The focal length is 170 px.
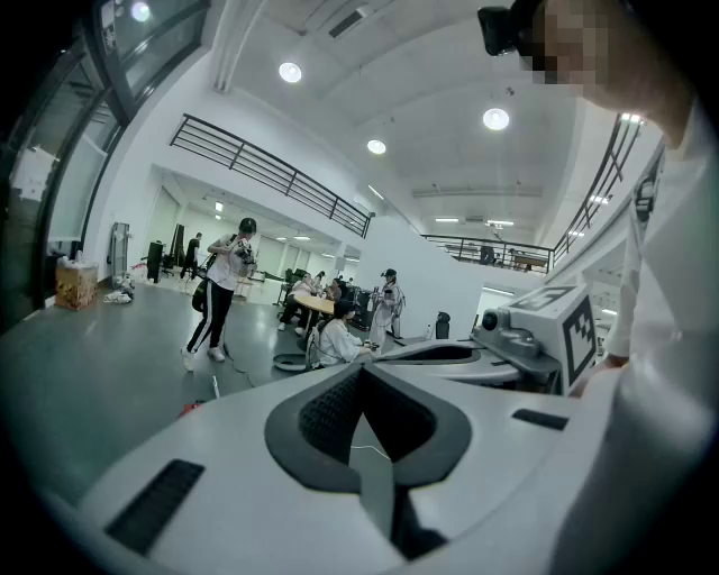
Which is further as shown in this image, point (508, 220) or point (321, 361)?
point (508, 220)

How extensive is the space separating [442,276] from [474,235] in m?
5.857

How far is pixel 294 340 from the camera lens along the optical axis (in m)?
2.771

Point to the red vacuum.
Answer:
(189, 408)

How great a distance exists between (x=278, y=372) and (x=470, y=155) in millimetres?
7702

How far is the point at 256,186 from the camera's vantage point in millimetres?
3413

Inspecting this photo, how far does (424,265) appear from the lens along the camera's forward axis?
4.611 meters

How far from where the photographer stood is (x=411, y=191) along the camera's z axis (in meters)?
7.665

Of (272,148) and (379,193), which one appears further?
(379,193)

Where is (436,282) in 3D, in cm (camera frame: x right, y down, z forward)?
(204.7, -6.7, 435.6)

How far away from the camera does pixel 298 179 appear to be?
4050 millimetres

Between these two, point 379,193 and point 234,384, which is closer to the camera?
point 234,384

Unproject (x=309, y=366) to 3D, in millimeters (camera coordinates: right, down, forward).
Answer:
(-602, 965, 1838)

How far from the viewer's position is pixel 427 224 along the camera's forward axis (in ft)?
31.167

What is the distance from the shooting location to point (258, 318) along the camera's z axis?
321.8cm

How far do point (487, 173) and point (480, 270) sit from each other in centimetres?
376.4

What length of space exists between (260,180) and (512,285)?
7.870 meters

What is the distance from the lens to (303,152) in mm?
4176
